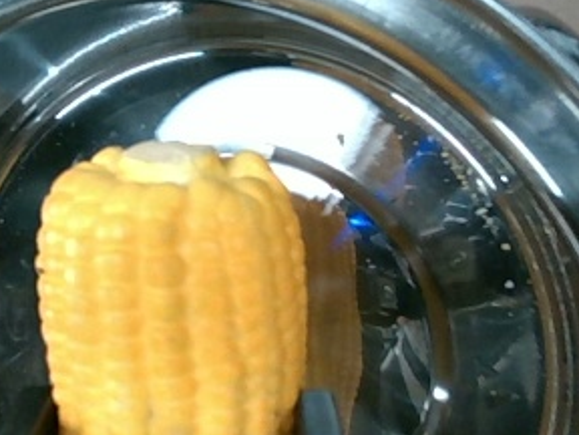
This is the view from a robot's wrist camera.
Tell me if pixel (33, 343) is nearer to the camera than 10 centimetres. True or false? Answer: False
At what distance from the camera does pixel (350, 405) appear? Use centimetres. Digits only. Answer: 25.4
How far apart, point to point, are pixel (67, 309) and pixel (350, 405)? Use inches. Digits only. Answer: 5.3
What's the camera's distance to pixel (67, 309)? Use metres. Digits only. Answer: 0.139
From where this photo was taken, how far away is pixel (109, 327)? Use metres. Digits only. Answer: 0.138
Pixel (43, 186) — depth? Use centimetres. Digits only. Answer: 22.3
